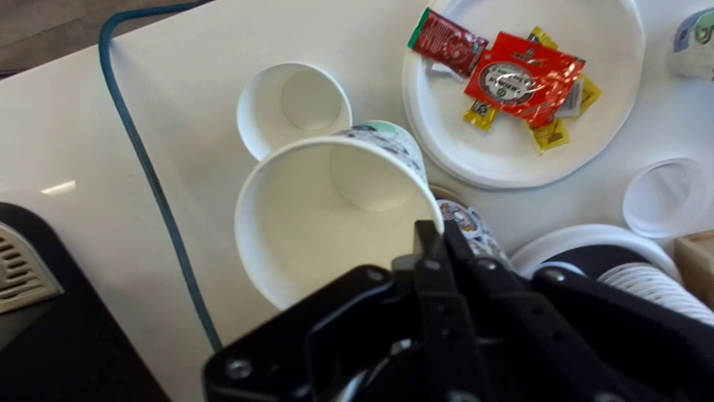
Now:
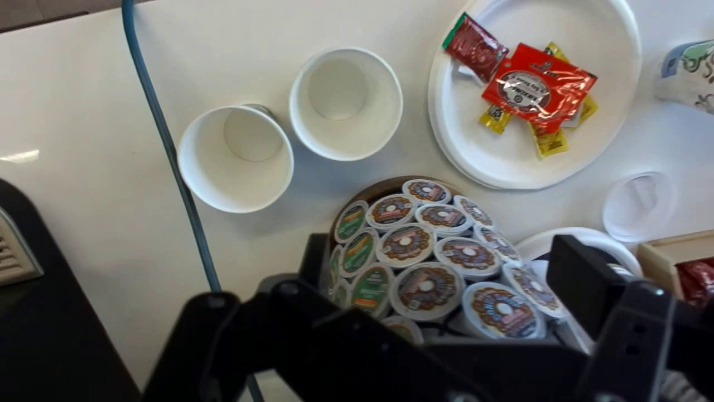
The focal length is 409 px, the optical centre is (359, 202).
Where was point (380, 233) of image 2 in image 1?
hidden
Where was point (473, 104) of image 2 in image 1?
[456, 102]
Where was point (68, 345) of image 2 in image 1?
[90, 355]
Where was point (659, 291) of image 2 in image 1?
on the gripper
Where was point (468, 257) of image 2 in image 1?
hidden
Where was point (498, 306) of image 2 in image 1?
hidden
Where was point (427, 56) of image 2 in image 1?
[398, 56]
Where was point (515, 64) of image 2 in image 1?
[495, 55]
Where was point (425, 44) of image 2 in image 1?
[396, 44]
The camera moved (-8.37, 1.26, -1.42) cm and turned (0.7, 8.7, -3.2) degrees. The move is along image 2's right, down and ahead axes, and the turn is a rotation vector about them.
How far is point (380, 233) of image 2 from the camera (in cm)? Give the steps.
Match in image 1: hidden, so can't triangulate
Depth ≈ 37.3 cm
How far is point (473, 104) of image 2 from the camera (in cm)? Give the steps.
Match in image 1: (456, 102)
Lens distortion: small
With the camera's turn undone = (456, 102) rotated by (-0.7, -8.7, 3.2) degrees = (397, 113)
Parallax in x = 397 - 473 = -76 px
Pixels from centre = 397 - 359 = 38 px
Depth = (focal length × move right - pixels from centre × move ahead) / parallax = (409 × (-8.37) - 38 × (-1.42)) / (-76) = (-3423.33 - (-53.96)) / (-76) = -3369.37 / (-76) = 44.3 cm
